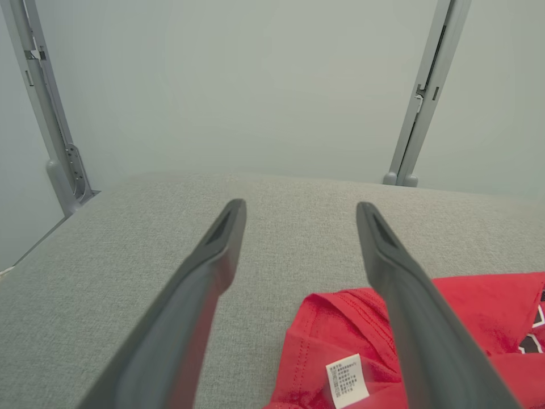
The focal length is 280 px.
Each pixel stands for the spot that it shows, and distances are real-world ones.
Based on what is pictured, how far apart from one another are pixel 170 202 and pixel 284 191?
0.17 m

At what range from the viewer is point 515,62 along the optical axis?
0.64 m

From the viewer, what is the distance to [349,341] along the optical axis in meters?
0.22

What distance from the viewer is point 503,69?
651 mm

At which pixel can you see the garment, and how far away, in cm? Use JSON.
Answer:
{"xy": [473, 318], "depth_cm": 23.5}

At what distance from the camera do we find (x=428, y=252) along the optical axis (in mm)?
327

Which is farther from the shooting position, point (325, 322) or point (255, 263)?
point (255, 263)

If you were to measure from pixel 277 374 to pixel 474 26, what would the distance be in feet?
2.76

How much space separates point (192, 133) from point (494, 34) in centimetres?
82.6

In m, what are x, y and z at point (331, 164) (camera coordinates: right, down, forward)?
(0.182, -0.123, 0.841)

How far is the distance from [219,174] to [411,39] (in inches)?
22.85

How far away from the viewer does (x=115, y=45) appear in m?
0.70

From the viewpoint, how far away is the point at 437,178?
83.2 centimetres

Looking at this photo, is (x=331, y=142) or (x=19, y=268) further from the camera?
(x=331, y=142)

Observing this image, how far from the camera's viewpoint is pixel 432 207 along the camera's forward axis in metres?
0.42

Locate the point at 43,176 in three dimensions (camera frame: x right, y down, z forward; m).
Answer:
(-0.575, -0.070, 0.723)

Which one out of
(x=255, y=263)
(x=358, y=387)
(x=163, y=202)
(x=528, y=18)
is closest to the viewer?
(x=358, y=387)

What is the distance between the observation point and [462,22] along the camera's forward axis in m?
0.61
